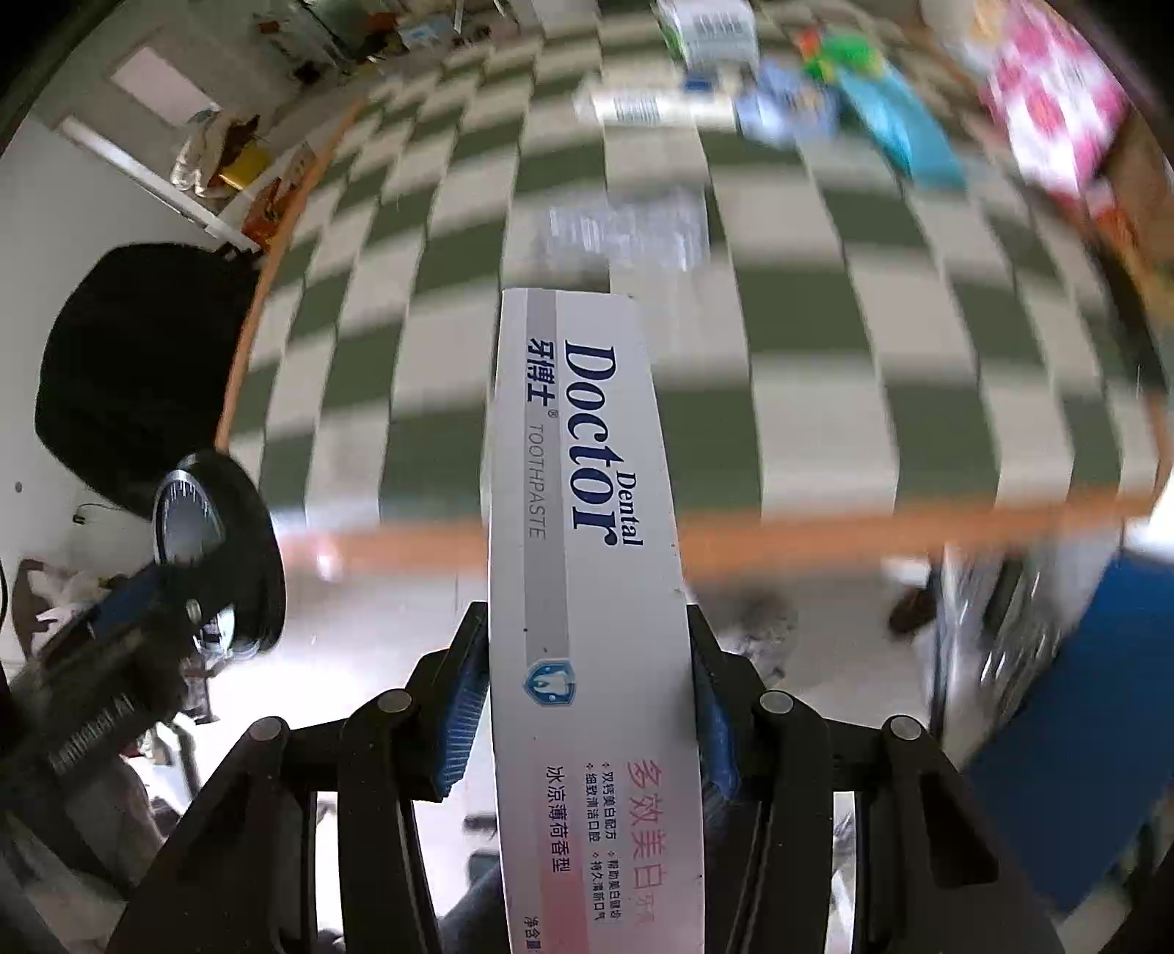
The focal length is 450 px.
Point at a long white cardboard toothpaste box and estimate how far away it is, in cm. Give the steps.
Pixel: (588, 630)
Endpoints: (490, 628), (685, 615)
Apparent span = sqrt((685 - 490)^2 + (628 - 615)^2) = 195 px
Real span ≈ 4.6 cm
Depth = focal length * real span / apparent span = 450 * 4.6 / 195 = 10.6 cm
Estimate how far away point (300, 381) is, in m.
0.30
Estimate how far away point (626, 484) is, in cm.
12.1
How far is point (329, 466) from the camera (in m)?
0.28
